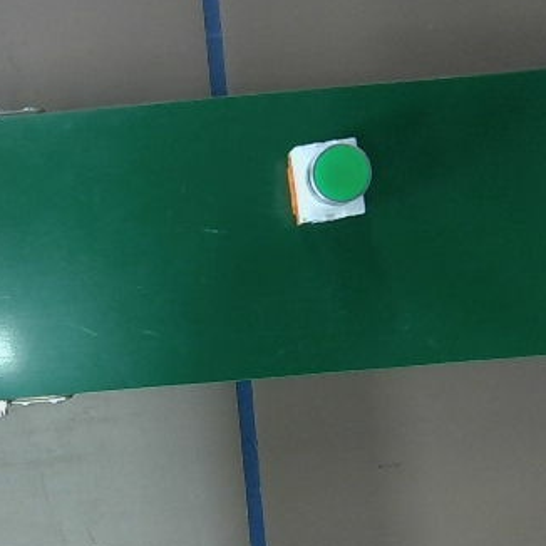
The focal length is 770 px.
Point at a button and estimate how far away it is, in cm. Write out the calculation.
Pixel: (327, 180)
Edges: (312, 171), (370, 171)
Apparent size = 370 − 312 = 58 px
Real size ≈ 2.8 cm
Distance from the camera = focal length × real size ÷ apparent size = 770 × 2.8 ÷ 58 = 37.2 cm
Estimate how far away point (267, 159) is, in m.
0.409
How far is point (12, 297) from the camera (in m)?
0.416
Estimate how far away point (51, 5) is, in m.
0.470
